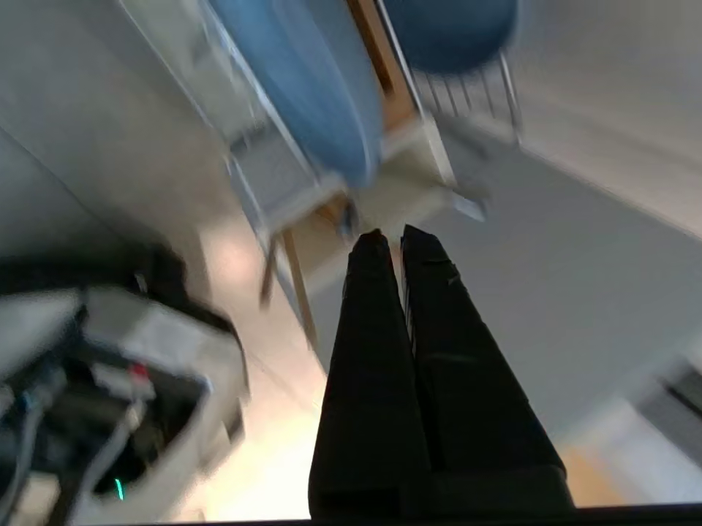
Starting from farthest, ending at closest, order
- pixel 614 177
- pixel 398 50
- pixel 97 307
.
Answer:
pixel 97 307 → pixel 614 177 → pixel 398 50

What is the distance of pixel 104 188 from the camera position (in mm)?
867

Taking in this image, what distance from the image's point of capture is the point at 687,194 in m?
0.41

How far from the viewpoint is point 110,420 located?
0.84 m

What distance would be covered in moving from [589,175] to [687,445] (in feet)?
1.06

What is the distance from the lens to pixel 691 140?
0.37 meters

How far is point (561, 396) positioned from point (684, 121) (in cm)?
24.8

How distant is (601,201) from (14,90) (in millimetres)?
834

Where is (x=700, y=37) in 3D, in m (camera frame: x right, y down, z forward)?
(0.236, -0.153, 0.316)

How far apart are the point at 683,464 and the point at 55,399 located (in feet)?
2.95

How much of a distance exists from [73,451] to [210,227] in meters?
0.48

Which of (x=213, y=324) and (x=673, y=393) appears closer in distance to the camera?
(x=673, y=393)

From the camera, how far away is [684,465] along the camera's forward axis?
515 mm

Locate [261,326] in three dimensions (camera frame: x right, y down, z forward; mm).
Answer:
(-223, 159, 1187)

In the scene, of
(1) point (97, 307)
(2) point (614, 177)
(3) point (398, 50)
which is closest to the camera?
(3) point (398, 50)

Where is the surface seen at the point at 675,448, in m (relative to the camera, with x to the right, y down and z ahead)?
(0.369, 0.211, 0.526)

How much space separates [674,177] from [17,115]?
2.943ft

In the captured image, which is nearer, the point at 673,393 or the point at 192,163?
the point at 673,393

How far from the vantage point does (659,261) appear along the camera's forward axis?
0.32 meters

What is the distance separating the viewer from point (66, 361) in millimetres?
751

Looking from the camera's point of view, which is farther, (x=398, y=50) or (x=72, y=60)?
(x=72, y=60)

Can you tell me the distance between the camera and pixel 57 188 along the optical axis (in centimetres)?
83.8

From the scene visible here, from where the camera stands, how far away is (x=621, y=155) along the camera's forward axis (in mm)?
459
